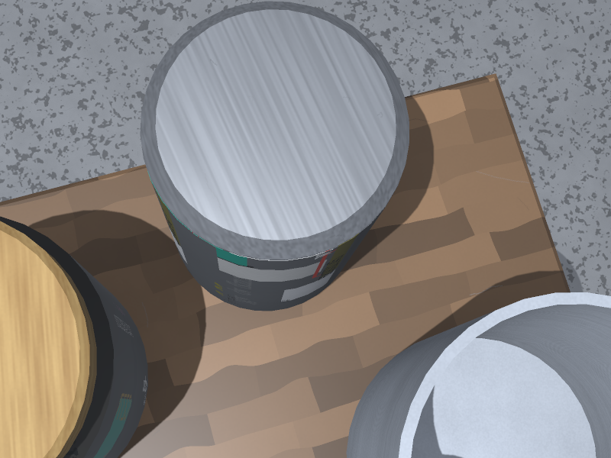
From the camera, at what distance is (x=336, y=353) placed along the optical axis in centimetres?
33.9

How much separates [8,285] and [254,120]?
0.229 feet

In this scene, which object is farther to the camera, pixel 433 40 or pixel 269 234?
pixel 433 40

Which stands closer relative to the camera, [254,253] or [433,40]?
[254,253]

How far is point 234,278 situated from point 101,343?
0.045 meters

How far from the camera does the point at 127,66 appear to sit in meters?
1.303

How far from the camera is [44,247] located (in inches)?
9.50

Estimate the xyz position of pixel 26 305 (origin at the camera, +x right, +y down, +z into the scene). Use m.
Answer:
(-0.065, 0.018, 0.221)

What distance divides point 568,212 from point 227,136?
114.5 centimetres

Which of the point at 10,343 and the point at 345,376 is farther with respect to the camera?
the point at 345,376

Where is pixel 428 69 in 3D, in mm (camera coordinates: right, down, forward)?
(173, -226, 1331)

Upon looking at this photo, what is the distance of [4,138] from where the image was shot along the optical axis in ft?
4.173

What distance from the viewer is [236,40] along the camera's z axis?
0.755 feet

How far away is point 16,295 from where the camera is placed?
8.71 inches

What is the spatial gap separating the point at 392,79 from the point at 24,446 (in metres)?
0.123

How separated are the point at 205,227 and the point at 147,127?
0.092 feet

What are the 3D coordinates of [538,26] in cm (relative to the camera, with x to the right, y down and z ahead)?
(33.5, -29.1, 135.5)

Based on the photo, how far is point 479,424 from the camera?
333mm

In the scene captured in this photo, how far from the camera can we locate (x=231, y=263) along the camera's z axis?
0.241 metres

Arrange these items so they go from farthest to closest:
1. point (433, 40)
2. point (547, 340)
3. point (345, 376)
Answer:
point (433, 40) → point (345, 376) → point (547, 340)

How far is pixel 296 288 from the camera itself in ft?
0.925

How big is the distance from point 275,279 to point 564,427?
0.456 ft

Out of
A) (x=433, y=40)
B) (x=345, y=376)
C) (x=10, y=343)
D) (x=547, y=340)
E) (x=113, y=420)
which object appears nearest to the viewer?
(x=10, y=343)
